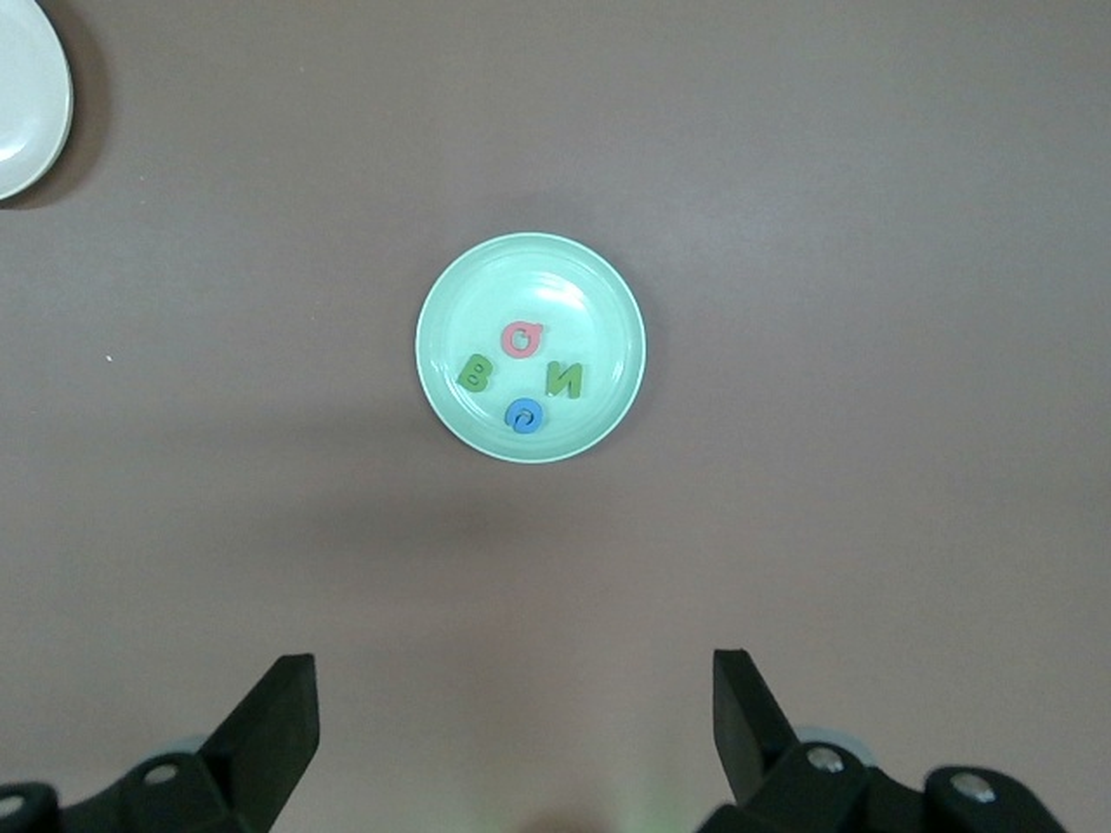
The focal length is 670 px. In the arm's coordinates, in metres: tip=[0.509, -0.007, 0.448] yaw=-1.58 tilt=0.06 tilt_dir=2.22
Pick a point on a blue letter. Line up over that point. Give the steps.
Blue letter: at (526, 417)
Spot straight below the gripper: (564, 411)
Offset right in the image: about -0.033 m
Offset up in the image: about -0.004 m
Image right, in the arm's axes = (cos(yaw), sin(yaw)) = (cos(-1.58), sin(-1.58)) = (-0.009, -1.000)
Image up, in the arm's axes = (-sin(yaw), cos(yaw)) = (1.000, -0.009)
Move = offset right * image right + offset up * image up = -0.033 * (-0.009, -1.000) + (-0.004) * (1.000, -0.009) = (-0.004, 0.033) m
Target = tip + move = (0.509, -0.007) + (-0.004, 0.033) = (0.505, 0.026) m
Length of the move = sqrt((-0.004)^2 + 0.033^2) = 0.033 m
Lined up before moving (within 0.02 m)? 0.033 >= 0.02, so no
